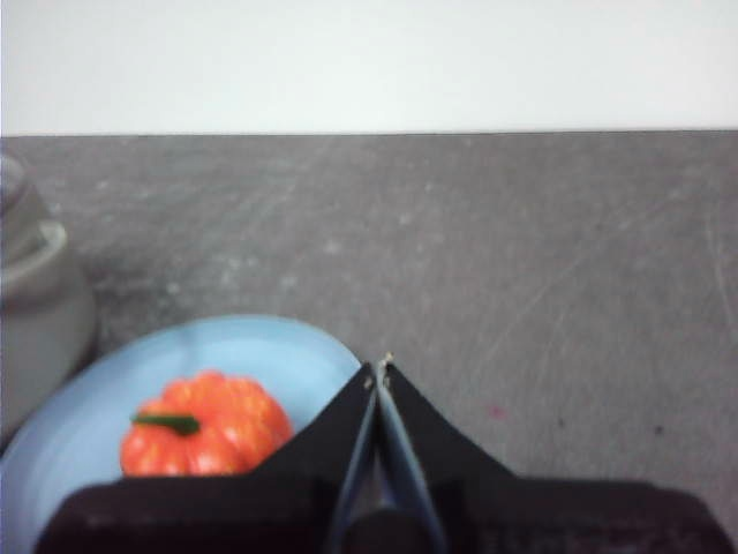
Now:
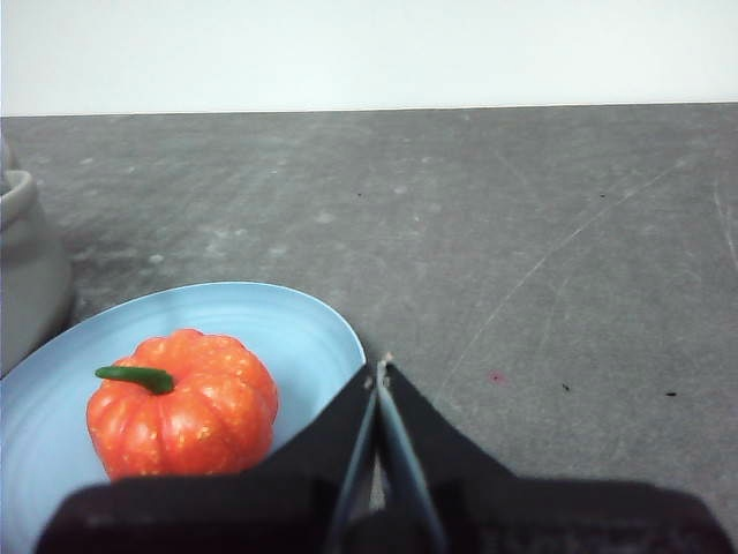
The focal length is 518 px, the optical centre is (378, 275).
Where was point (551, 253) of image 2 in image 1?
[549, 286]
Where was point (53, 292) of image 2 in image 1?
[81, 328]
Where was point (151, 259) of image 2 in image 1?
[169, 289]
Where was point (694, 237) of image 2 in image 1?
[685, 271]
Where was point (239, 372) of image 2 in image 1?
[258, 414]
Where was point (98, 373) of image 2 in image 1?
[131, 418]
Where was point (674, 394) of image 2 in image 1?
[661, 430]
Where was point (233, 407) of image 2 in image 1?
[253, 448]
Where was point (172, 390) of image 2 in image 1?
[198, 432]
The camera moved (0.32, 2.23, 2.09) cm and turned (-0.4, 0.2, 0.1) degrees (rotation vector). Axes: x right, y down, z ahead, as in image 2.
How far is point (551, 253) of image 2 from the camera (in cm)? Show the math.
Match in image 1: (549, 286)
Lens distortion: small
Corrected for the turn = (549, 286) rotated by (0.4, -0.2, -0.1) degrees = (547, 282)
Shift in y = 282 - 253 = 29 px
Pixels from centre = 282 - 275 = 7 px
Depth = (focal length · move down - pixels from centre · move ahead) / shift = (518 · 2.23 - 7 · 2.09) / 29 = (1155.14 - 14.63) / 29 = 1140.51 / 29 = 39.3 cm
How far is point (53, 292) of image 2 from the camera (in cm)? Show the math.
Match in image 1: (81, 328)
Lens distortion: small
Corrected for the turn = (81, 328) rotated by (0.4, -0.2, -0.1) degrees = (79, 325)
Shift in y = 325 - 292 = 33 px
Pixels from centre = 325 - 275 = 50 px
Depth = (focal length · move down - pixels from centre · move ahead) / shift = (518 · 2.23 - 50 · 2.09) / 33 = (1155.14 - 104.5) / 33 = 1050.64 / 33 = 31.8 cm
